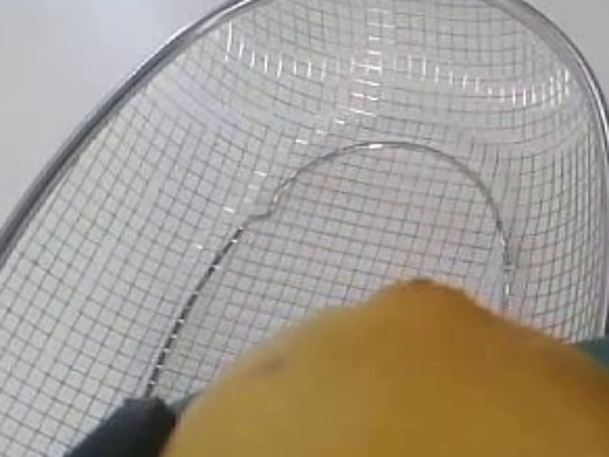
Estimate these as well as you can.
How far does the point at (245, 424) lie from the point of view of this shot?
3.4 inches
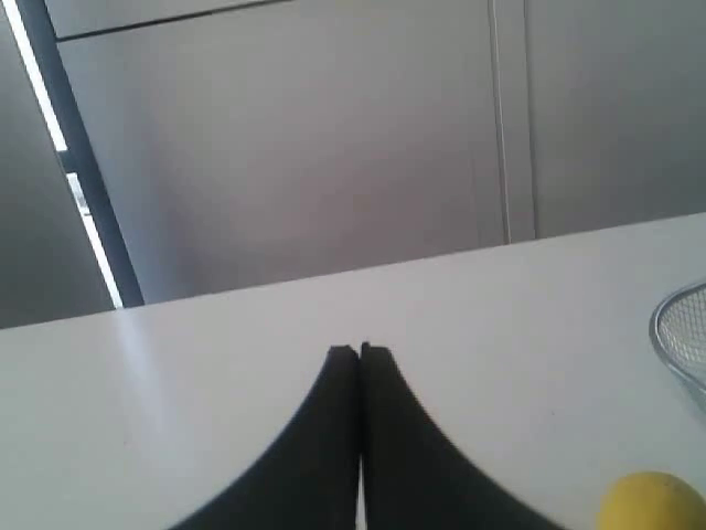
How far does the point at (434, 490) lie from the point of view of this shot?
2.6 inches
